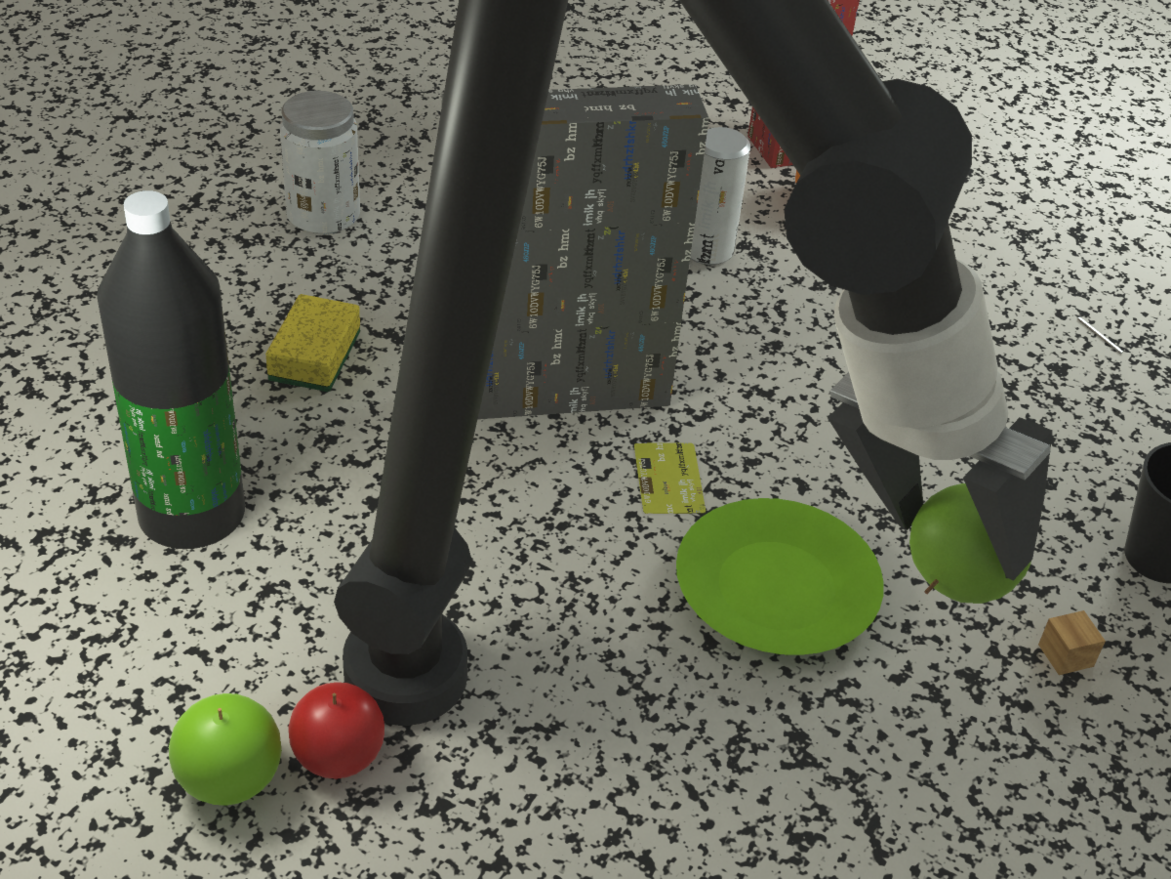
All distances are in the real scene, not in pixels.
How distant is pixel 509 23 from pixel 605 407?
698mm

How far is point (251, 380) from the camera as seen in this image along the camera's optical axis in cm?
147.4

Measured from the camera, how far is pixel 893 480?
929 mm

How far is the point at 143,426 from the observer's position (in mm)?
1231

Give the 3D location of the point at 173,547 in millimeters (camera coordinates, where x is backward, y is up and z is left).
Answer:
(-1321, -88, 335)

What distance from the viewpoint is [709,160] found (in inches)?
61.21

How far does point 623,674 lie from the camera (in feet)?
4.127

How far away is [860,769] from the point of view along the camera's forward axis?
47.56 inches

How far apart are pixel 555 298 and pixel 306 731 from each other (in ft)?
1.427

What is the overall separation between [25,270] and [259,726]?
0.652 meters

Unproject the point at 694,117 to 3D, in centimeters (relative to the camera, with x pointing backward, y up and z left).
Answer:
(-127.1, 25.2, -8.5)

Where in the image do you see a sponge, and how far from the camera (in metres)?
(313, 343), 1.466 metres

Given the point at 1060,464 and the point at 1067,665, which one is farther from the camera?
the point at 1060,464

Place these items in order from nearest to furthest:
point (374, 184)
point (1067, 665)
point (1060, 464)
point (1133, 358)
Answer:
point (1067, 665) → point (1060, 464) → point (1133, 358) → point (374, 184)

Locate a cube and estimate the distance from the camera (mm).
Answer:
[1071, 643], 1268 mm

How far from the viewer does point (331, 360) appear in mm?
1453

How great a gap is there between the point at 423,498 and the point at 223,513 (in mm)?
320

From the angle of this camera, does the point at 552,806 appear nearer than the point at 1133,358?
Yes

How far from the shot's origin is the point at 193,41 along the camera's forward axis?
188.7 centimetres
